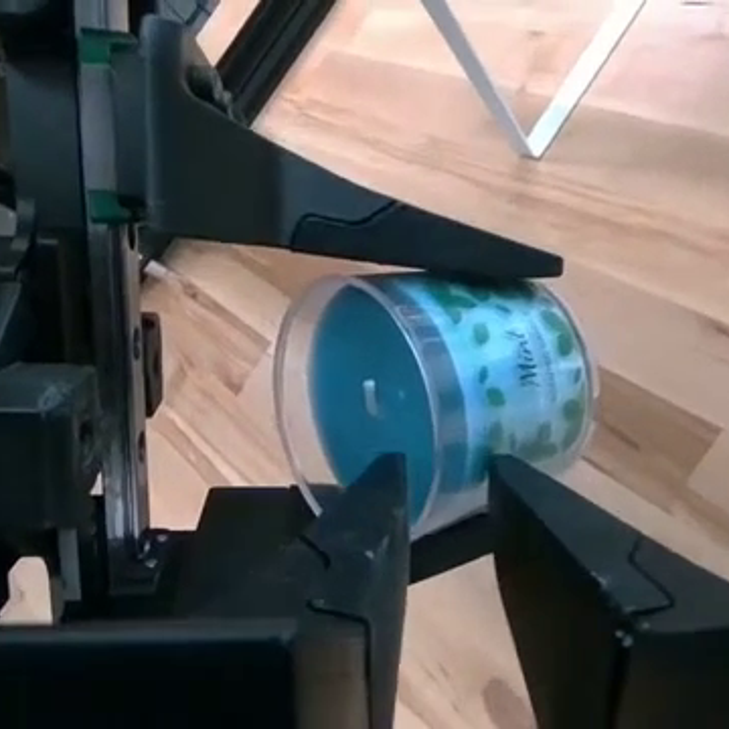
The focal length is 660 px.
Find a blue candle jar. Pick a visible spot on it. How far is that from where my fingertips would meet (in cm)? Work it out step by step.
Where the fingertips would meet: at (455, 479), depth ≈ 10.9 cm
Blue candle jar: at (434, 371), depth ≈ 10.7 cm
Forward = object depth − fingertip depth = 10.7 − 10.9 = -0.2 cm
Right of the fingertips ≈ -0.4 cm
Down from the fingertips ≈ -1.8 cm
Total distance = √(forward² + right² + down²) = √((-0.2)² + (-0.4)² + (-1.8)²) = 1.9 cm
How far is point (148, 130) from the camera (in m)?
0.097
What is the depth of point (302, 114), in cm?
53.5
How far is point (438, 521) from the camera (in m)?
0.113
